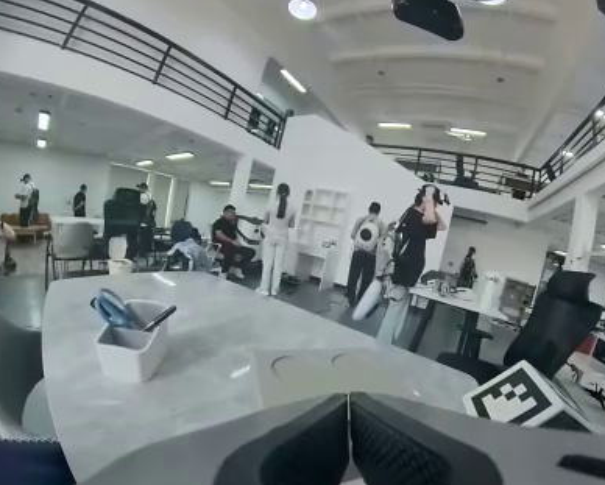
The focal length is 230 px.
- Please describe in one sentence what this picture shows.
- The picture shows a wide-angle view of a bright, open indoor workspace with several people standing or sitting beyond a pale table, and an upper level with railings.
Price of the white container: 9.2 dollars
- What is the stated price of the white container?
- The stated price of the white container is 9.2 dollars.
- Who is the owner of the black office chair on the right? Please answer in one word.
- Unknown
- How far is it from the surface at (362, 175) over to the cup at (130, 340)? In m, please. Return JSON.
- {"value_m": 4.45}
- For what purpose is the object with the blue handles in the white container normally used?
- It appears to be a pair of scissors, which is normally used for cutting materials such as paper.
